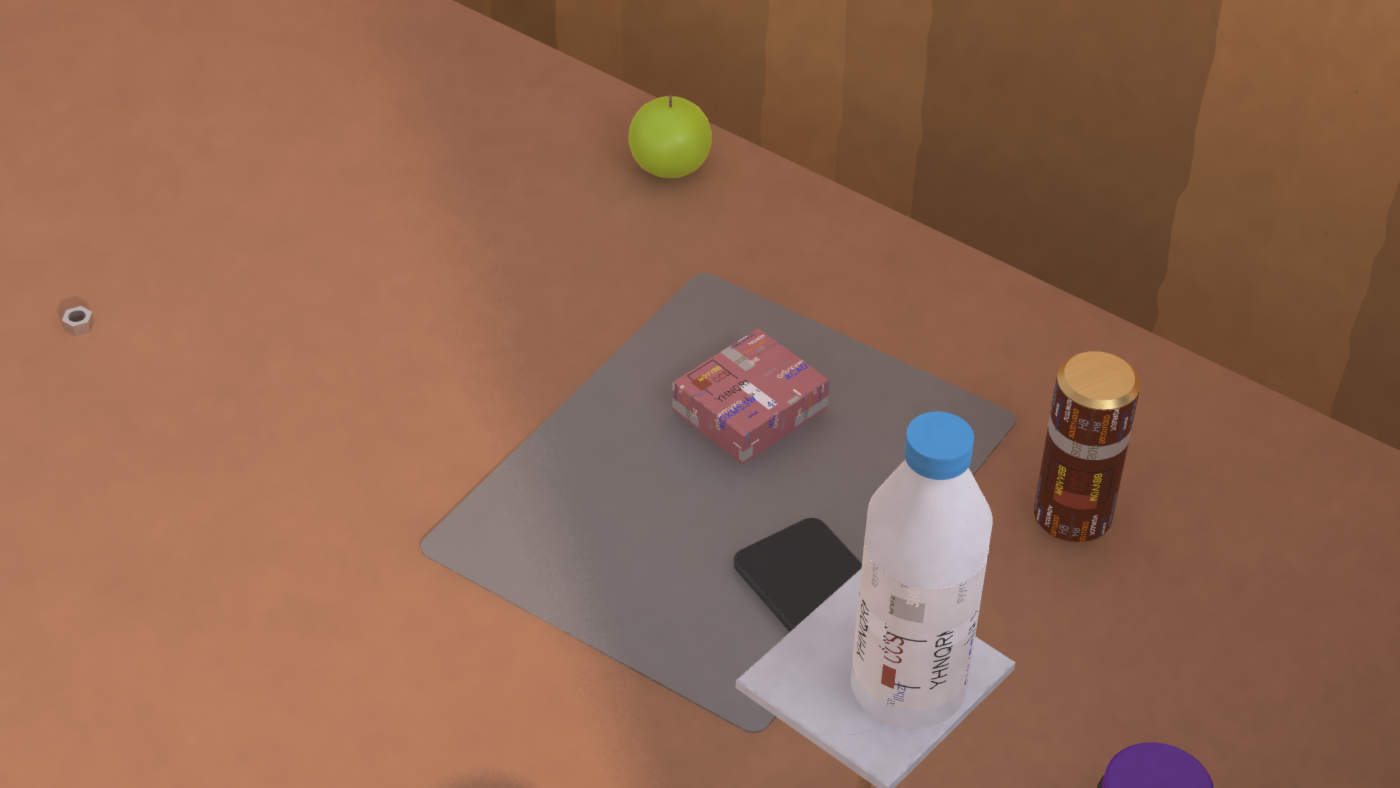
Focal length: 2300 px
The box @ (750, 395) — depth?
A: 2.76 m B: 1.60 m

B

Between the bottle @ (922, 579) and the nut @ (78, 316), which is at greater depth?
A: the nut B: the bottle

A

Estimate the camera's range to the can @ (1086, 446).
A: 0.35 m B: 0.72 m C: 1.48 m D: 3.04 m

C

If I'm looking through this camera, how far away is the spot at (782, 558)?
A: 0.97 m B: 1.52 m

B

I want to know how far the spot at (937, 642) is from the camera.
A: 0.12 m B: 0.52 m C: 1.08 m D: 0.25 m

C

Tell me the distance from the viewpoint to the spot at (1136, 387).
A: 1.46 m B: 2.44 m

A

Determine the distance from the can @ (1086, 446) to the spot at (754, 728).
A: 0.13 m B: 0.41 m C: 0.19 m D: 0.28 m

D

